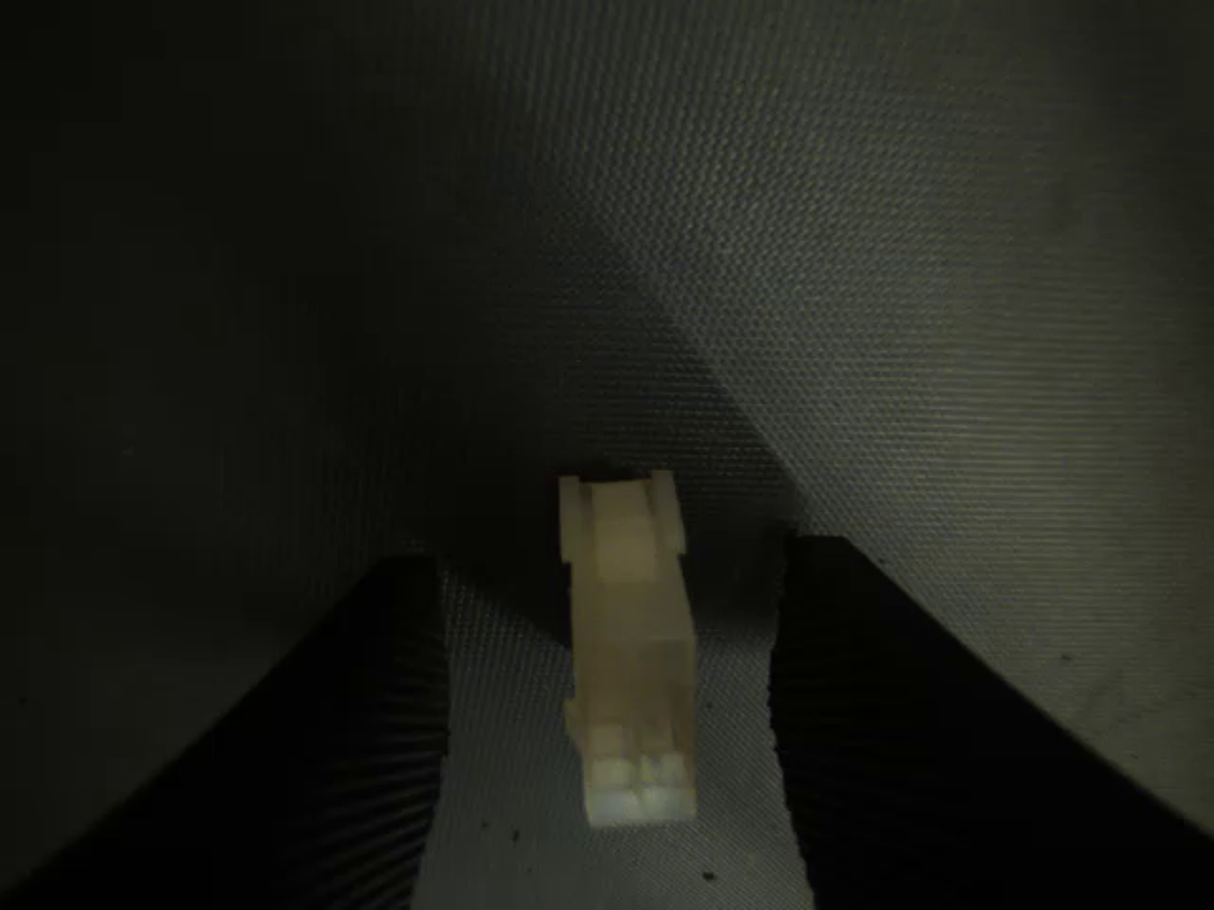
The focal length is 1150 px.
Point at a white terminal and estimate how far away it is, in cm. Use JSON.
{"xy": [630, 711], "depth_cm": 11.3}
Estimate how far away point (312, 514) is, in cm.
13.7
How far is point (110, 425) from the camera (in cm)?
13.0
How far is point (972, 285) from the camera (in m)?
0.129
